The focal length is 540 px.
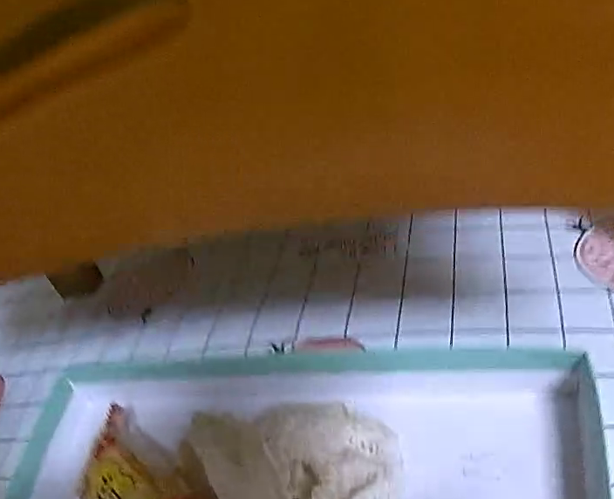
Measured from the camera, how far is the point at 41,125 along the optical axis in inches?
5.80

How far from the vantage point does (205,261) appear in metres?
0.38

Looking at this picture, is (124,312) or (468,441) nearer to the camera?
(468,441)

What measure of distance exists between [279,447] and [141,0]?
0.17 meters

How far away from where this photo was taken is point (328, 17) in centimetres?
11.3

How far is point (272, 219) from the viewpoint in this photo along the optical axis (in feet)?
0.51

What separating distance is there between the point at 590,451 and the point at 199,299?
25.6cm

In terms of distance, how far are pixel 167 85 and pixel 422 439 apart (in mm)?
177

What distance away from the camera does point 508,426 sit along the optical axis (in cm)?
21.1

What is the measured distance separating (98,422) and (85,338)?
92 mm

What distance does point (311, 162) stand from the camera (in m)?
0.14

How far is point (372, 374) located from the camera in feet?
0.78

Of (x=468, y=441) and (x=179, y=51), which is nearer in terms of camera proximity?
(x=179, y=51)

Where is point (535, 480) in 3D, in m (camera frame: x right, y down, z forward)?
(0.093, 0.091, 0.188)

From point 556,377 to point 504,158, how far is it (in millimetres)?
130

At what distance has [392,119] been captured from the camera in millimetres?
127

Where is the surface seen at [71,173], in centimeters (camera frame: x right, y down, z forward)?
(-7.4, -2.8, 15.8)

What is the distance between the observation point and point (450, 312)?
277mm

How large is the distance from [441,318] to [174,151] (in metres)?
0.18

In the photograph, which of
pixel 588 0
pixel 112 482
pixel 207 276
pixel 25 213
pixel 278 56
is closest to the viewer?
pixel 588 0

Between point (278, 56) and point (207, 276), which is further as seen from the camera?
point (207, 276)

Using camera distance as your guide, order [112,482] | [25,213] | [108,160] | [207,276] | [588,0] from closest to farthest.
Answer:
[588,0] < [108,160] < [25,213] < [112,482] < [207,276]

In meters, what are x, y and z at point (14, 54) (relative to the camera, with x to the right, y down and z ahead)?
(-0.084, -0.062, 0.131)
